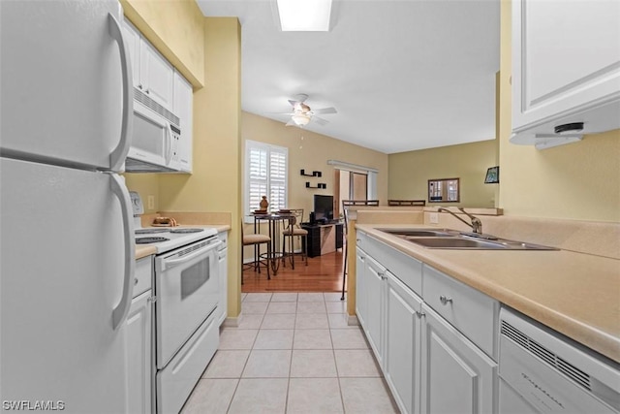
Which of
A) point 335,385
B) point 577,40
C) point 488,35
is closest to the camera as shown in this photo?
point 577,40

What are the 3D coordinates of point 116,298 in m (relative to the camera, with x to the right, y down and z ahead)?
(-0.52, 0.24, 0.69)

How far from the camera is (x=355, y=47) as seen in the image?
2.81m

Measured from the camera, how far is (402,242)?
125cm

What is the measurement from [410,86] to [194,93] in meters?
2.99

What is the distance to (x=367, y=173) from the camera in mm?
8297

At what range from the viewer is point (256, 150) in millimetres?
4844

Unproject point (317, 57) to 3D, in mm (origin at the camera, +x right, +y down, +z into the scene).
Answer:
(85, -1740, 2994)

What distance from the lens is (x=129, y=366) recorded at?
0.99m

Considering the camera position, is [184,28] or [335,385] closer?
[335,385]

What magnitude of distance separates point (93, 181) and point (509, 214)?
1.77m

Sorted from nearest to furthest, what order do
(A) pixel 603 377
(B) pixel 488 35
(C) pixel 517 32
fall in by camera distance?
(A) pixel 603 377
(C) pixel 517 32
(B) pixel 488 35

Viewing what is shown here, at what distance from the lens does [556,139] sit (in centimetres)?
105

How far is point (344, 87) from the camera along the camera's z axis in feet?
12.5

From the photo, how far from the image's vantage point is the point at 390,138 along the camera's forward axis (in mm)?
6762

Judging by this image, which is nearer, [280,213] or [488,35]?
[488,35]

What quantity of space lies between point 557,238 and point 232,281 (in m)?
2.22

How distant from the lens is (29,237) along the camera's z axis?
1.52 ft

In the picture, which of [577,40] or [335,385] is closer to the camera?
[577,40]

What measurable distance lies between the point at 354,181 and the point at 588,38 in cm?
729

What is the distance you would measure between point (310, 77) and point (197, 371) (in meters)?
3.41

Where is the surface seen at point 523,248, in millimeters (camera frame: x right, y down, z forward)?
(866, 169, 1041)

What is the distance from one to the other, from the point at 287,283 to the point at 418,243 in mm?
2570
